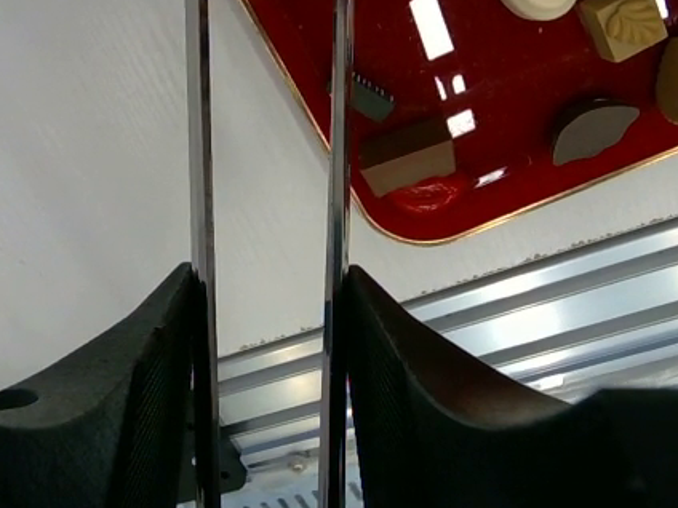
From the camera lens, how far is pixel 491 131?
0.810 feet

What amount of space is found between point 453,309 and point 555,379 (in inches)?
2.64

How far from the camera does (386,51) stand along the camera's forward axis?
23.0cm

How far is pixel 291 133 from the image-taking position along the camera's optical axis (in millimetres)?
251

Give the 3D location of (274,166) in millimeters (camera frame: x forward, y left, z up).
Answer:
(259, 27, 36)

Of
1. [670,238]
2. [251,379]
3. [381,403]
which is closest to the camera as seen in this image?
[381,403]

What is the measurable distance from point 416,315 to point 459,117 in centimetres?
10.0

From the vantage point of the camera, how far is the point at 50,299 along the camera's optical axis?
0.298 metres

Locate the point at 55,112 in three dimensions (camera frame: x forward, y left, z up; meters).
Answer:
(0.245, 0.117, 0.058)

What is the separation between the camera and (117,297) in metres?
0.297

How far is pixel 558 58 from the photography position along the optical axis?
0.758 feet

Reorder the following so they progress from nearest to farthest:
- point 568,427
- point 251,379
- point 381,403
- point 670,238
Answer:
point 568,427, point 381,403, point 670,238, point 251,379

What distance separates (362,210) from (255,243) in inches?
2.31

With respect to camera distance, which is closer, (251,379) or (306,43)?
(306,43)

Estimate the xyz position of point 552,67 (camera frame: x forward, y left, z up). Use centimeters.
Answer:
(23.3, -7.8, 6.9)

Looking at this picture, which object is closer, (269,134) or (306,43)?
(306,43)

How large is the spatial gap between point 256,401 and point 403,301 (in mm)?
99

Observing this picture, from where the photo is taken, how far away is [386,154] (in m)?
0.235

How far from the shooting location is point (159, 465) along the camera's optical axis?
0.282ft

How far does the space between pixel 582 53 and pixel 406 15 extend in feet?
0.215

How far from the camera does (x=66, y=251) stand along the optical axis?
0.283m

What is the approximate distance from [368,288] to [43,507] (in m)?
0.083

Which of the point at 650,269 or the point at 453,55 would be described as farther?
the point at 650,269
